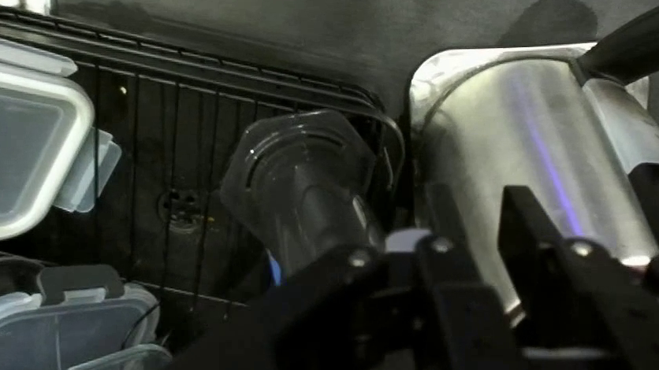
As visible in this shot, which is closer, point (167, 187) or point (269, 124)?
point (269, 124)

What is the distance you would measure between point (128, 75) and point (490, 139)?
0.822 ft

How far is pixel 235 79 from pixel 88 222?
0.18m

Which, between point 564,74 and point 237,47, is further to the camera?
point 237,47

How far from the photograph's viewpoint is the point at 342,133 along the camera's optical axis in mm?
368

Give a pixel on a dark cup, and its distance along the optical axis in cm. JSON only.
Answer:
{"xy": [306, 173], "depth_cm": 34.4}

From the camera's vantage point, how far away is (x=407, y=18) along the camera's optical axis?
1.297 feet

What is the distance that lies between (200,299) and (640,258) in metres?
0.37

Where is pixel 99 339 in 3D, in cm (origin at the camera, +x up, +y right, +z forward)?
(-11.7, -17.2, 45.8)

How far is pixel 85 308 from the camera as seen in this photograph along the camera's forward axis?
42.8cm

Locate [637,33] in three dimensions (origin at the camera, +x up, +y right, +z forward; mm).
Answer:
(82, 165, 296)

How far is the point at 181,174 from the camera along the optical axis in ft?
1.48

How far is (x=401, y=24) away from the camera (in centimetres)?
39.8

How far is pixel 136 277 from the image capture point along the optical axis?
487 millimetres

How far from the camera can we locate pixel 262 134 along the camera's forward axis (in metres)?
0.36

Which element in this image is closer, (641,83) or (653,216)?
(653,216)

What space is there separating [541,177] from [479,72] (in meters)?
0.14

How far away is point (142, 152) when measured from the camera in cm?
44.3
